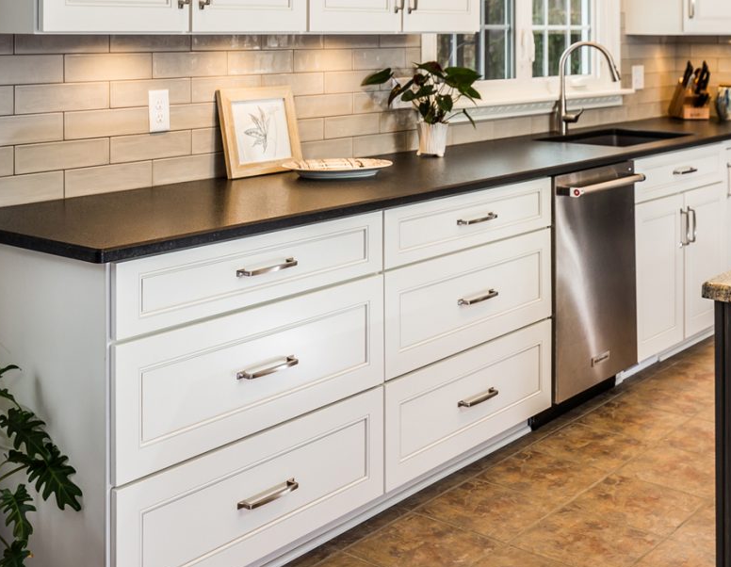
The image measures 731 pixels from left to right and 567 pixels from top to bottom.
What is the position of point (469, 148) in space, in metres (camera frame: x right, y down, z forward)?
(0.40, -0.52, 4.09)

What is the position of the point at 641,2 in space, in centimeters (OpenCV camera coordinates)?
(134, -137, 514)

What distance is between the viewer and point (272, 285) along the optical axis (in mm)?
2544

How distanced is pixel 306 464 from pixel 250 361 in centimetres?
37

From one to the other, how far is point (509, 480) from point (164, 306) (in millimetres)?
1480

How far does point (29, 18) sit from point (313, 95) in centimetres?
125

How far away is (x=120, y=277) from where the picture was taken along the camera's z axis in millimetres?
2181

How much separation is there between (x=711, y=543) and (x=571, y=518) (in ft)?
1.32

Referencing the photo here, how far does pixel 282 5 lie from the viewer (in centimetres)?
295

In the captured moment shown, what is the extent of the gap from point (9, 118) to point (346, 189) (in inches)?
35.0

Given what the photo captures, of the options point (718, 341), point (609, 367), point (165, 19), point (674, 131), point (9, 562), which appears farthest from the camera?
point (674, 131)

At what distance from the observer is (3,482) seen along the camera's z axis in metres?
2.48

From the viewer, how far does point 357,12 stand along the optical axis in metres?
3.19

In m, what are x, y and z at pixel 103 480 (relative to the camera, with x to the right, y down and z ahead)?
(-0.55, 0.42, 2.24)

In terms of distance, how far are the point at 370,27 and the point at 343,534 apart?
151 centimetres

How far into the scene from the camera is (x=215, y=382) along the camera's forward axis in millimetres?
2428

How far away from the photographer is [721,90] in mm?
5277

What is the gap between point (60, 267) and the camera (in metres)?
2.27

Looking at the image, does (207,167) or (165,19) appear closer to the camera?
(165,19)

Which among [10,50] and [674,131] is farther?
[674,131]

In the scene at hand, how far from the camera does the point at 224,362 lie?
2442 mm

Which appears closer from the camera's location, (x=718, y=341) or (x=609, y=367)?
(x=718, y=341)

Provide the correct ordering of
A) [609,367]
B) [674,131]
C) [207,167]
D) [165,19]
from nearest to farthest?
[165,19] < [207,167] < [609,367] < [674,131]
